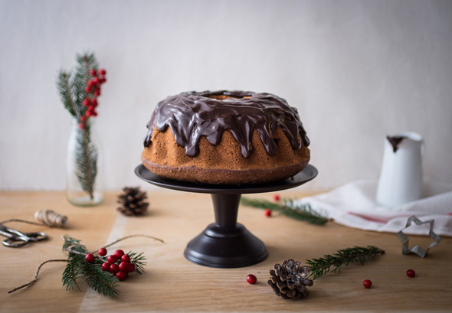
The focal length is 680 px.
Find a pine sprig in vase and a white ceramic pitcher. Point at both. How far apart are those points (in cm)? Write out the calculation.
Pine sprig in vase: at (83, 112), depth ≈ 123.8 cm
White ceramic pitcher: at (401, 170), depth ≈ 117.4 cm
Gap in the image plane ≈ 57.4 cm
Depth gap = 123.8 − 117.4 = 6.4 cm
Straight-line distance = √(gap in the image plane² + depth gap²) = √(57.4² + 6.4²) = 57.8 cm
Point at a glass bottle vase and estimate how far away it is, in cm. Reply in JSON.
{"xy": [84, 165], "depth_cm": 124.1}
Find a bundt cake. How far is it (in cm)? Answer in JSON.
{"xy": [225, 138], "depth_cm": 93.8}
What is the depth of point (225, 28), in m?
1.32
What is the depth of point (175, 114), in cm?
95.8
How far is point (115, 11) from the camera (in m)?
1.30
